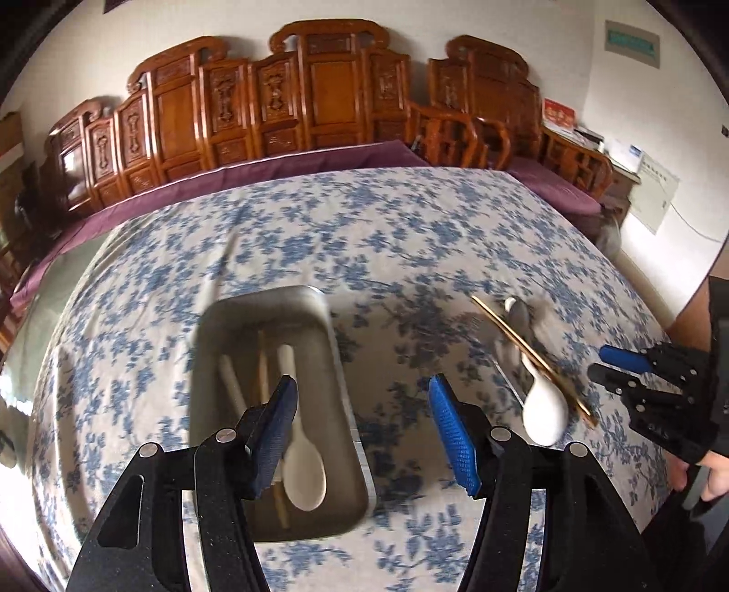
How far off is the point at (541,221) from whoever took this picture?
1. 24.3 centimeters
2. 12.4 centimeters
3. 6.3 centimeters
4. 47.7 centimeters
4. 47.7 centimeters
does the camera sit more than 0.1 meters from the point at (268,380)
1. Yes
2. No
1. Yes
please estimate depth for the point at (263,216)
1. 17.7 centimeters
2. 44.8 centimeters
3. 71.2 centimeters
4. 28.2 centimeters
2. 44.8 centimeters
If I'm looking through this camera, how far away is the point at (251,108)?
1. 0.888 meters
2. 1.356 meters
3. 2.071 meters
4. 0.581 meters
1. 0.888 meters
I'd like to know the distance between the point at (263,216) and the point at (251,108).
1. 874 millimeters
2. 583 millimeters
1. 874 millimeters
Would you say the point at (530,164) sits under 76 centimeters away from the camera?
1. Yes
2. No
2. No
